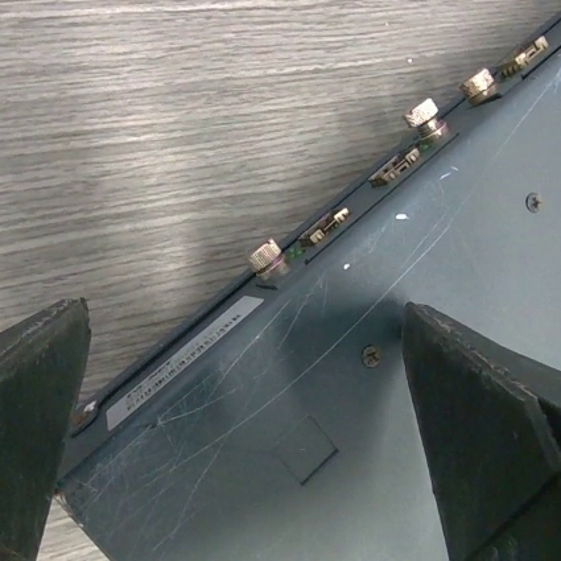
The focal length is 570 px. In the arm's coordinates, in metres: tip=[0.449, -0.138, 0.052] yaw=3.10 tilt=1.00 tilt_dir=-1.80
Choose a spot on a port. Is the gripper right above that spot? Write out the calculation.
Port: pixel (329, 223)
Where the gripper would land: (243, 316)
Offset right in the picture ~ 0.026 m
Offset up in the picture ~ 0.026 m
Picture right, in the arm's axes = (cos(yaw), sin(yaw)) = (cos(3.10), sin(3.10)) = (-0.999, 0.042)
Picture up, in the arm's axes = (-sin(yaw), cos(yaw)) = (-0.042, -0.999)
Move = offset right * picture right + offset up * picture up = 0.026 * (-0.999, 0.042) + 0.026 * (-0.042, -0.999) = (-0.027, -0.025) m
New position = tip + move = (0.449, -0.138) + (-0.027, -0.025) = (0.422, -0.163) m
Distance to move = sqrt((-0.027)**2 + (-0.025)**2) = 0.037 m
Lined up (within 0.02 m)? 0.037 >= 0.02, so no
